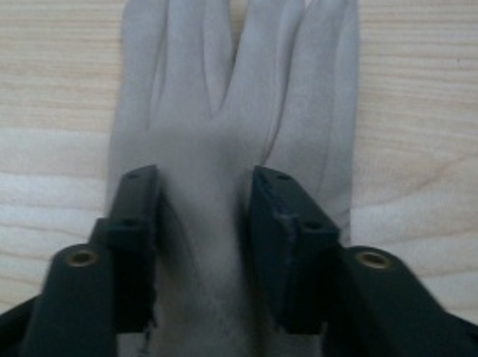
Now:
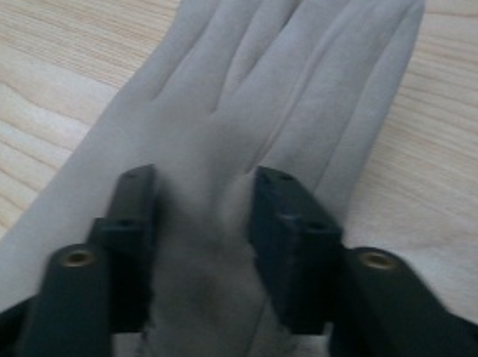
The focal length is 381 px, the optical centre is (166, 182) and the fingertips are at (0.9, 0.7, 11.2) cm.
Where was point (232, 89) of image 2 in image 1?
[220, 93]
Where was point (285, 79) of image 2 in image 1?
[265, 74]
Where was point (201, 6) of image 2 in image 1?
[146, 30]
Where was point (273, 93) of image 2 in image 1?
[261, 88]
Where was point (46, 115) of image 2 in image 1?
[29, 181]
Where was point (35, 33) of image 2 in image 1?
out of view
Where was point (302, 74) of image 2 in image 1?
[277, 67]
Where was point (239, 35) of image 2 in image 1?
[201, 46]
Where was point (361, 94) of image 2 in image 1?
[335, 75]
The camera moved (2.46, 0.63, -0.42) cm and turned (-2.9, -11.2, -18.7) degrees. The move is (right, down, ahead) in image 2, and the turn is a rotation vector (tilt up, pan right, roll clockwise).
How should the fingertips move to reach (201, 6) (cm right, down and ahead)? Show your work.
Match in image 1: (146, 30)
Lens distortion: small
Without the rotation = (146, 30) rotated by (2.9, 11.2, 18.7) degrees = (276, 18)
Shift in x = 276 − 201 = 75 px
Pixels from centre = 276 − 166 = 110 px
Depth = (focal length × move right − pixels from centre × move ahead) / shift = (381 × 2.46 − 110 × (-0.42)) / 75 = (937.26 − (-46.2)) / 75 = 983.46 / 75 = 13.1 cm
Right of the camera = (x − centre x) × depth / focal length = (201 − 166) × 13.1 / 381 = 1.2 cm
Down from the camera = (y − centre y) × depth / focal length = (6 − 182) × 13.1 / 381 = -6.1 cm
Offset = (right, down, depth) − fingertips = (1.2, -6.1, 13.1) − (0.9, 0.7, 11.2) = (0.3, -6.8, 1.9) cm
Between the fingers? no
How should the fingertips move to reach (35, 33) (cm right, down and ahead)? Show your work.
Match in image 1: out of view, so can't triangulate
Depth ≈ 16.2 cm
Right of the camera = (x − centre x) × depth / focal length = (35 − 166) × 16.2 / 381 = -5.6 cm
Down from the camera = (y − centre y) × depth / focal length = (33 − 182) × 16.2 / 381 = -6.3 cm
Offset = (right, down, depth) − fingertips = (-5.6, -6.3, 16.2) − (0.9, 0.7, 11.2) = (-6.5, -7.0, 5.0) cm
Between the fingers? no
